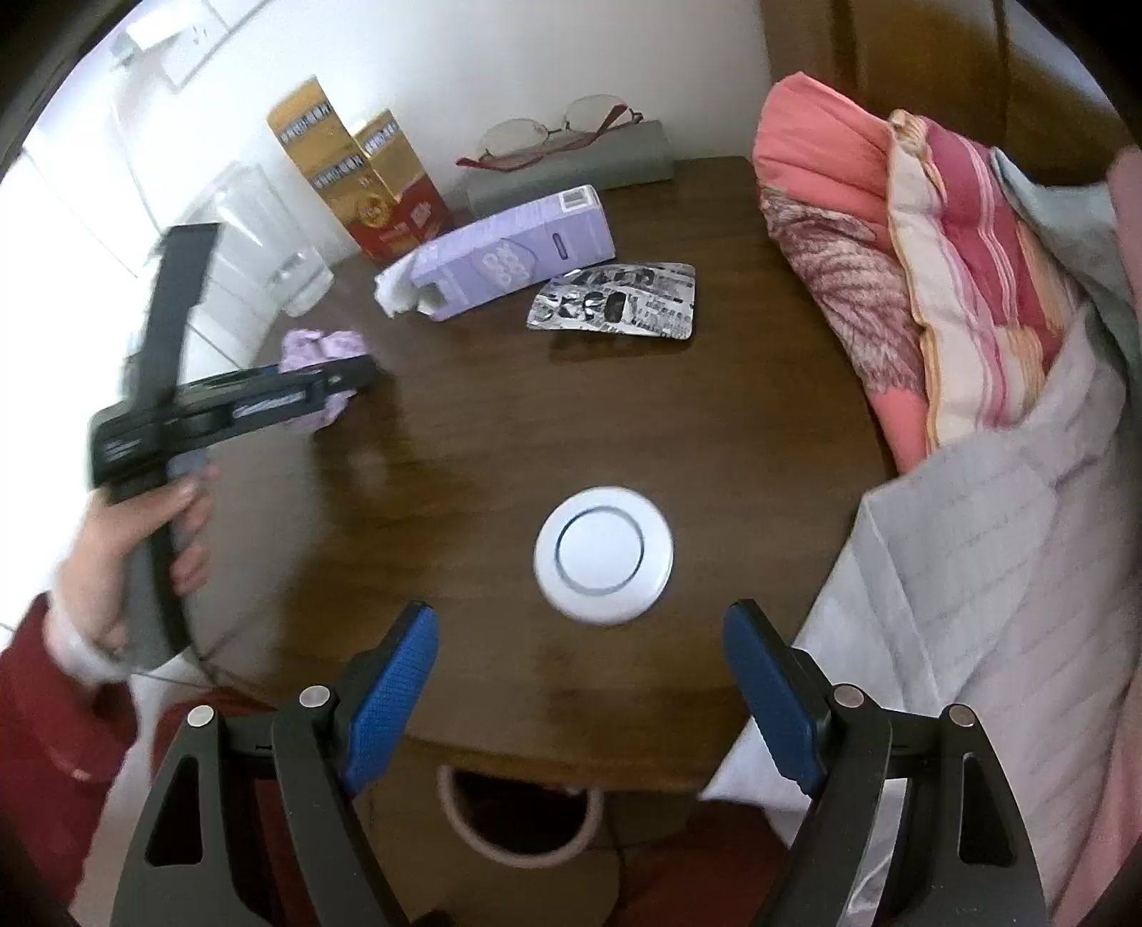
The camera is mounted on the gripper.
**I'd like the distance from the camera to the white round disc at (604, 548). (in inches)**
About 6.0 inches from the camera.

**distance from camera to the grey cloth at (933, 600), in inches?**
I'd estimate 4.0 inches.

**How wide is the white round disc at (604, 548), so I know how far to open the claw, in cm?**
4.9 centimetres, roughly.

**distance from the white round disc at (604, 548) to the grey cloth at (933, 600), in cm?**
Straight line: 11.6 centimetres.

